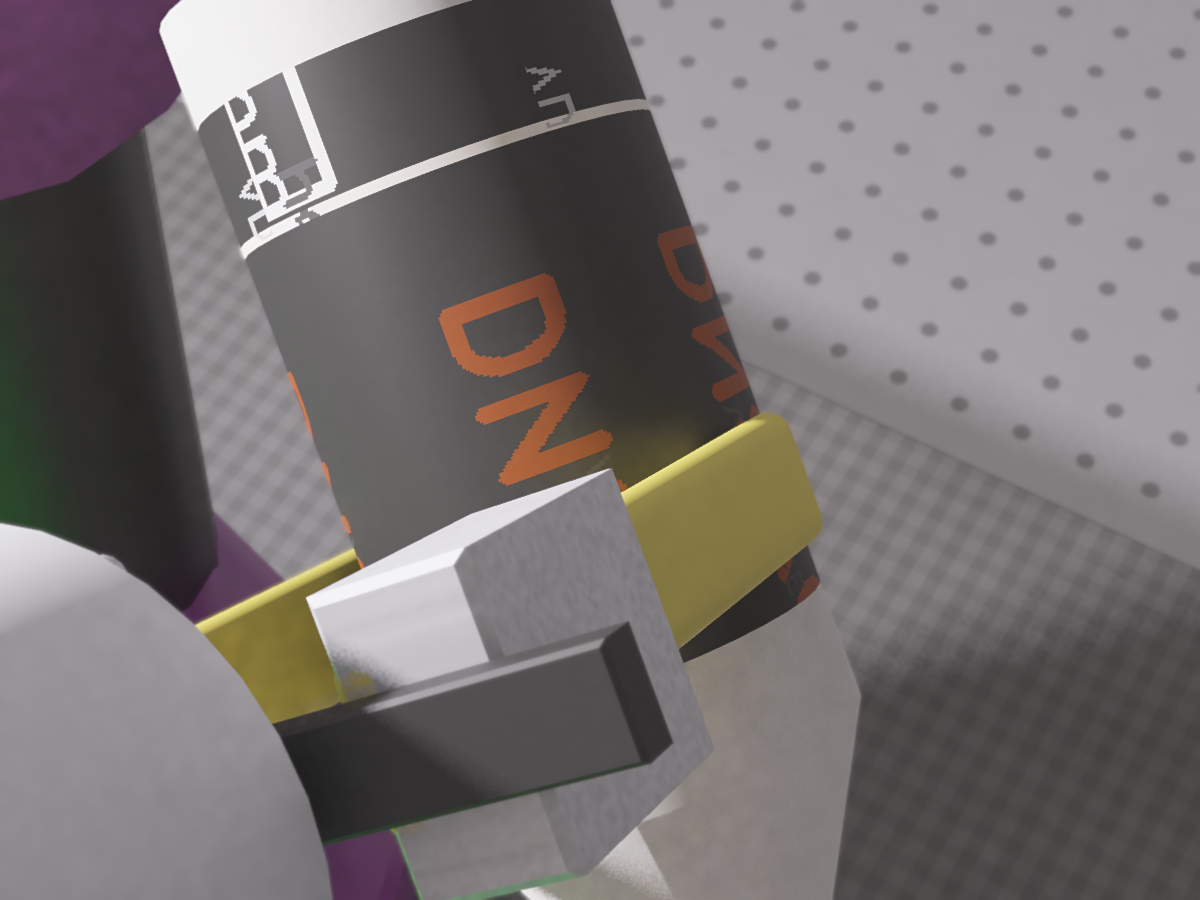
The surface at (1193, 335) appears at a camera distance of 157 cm.
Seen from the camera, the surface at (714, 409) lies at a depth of 27 cm.
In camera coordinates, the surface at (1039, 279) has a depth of 161 cm.
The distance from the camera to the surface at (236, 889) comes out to 16 cm.
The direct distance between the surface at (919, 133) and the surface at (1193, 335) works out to 29 cm.
